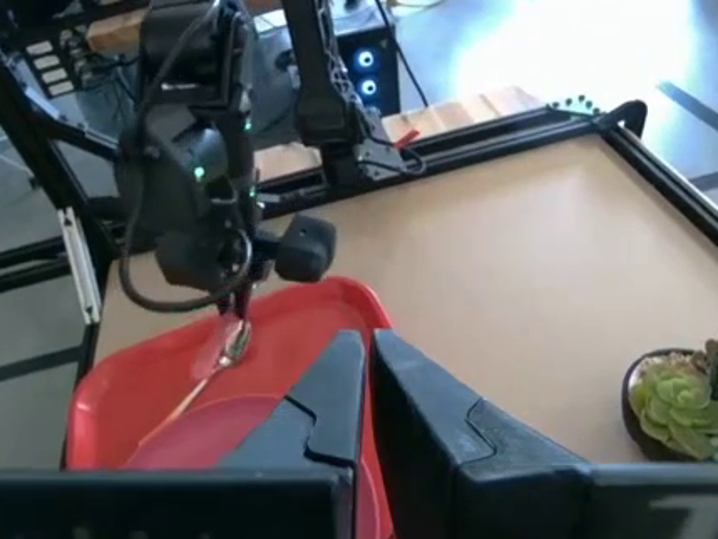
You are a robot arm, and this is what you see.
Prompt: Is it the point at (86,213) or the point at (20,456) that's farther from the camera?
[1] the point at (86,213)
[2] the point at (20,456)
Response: [2] the point at (20,456)

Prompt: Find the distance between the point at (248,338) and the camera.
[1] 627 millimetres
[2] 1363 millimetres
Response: [1] 627 millimetres

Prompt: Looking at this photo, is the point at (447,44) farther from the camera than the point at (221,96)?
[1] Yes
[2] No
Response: [1] Yes

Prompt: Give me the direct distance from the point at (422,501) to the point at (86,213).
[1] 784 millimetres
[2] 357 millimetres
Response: [1] 784 millimetres

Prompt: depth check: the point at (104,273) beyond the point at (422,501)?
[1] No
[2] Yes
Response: [2] Yes

